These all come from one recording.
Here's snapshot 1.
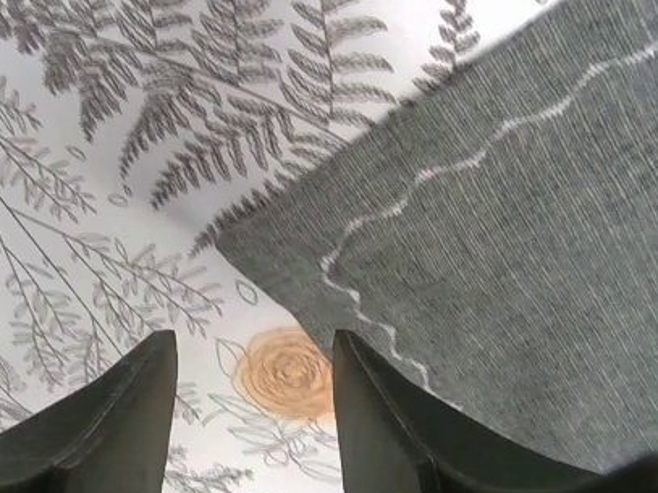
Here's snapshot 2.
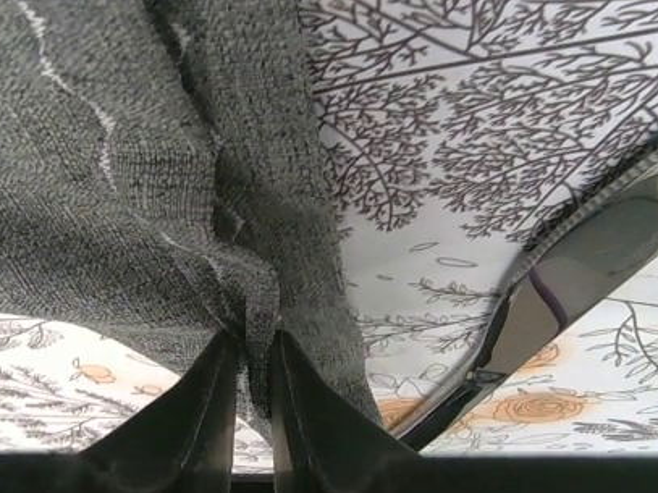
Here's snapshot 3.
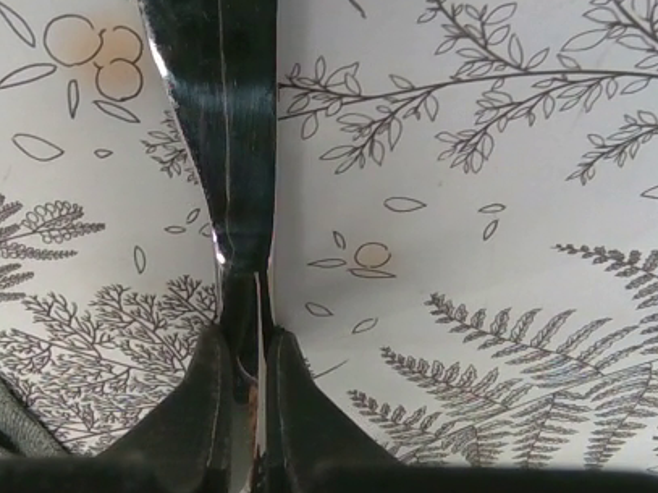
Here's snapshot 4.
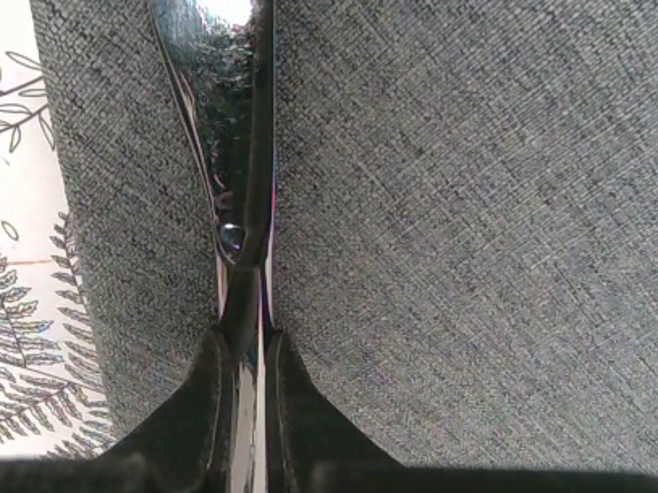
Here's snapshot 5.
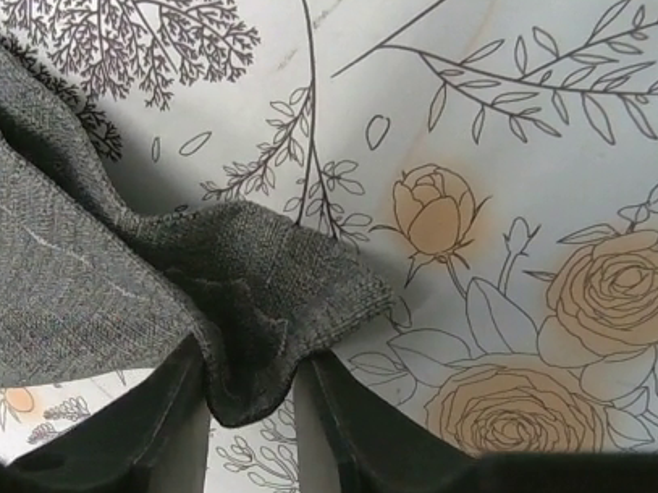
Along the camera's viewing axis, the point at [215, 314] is 148 mm out.
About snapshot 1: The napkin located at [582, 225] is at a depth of 179 mm.
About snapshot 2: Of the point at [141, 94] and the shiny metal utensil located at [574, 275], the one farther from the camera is the shiny metal utensil located at [574, 275].
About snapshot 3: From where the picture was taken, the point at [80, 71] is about 106 mm away.
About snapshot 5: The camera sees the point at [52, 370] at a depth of 167 mm.
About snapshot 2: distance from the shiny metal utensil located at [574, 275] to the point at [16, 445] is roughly 243 mm
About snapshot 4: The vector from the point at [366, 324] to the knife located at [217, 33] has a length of 75 mm.
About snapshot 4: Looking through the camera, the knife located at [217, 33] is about 105 mm away.
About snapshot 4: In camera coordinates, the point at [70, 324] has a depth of 150 mm.
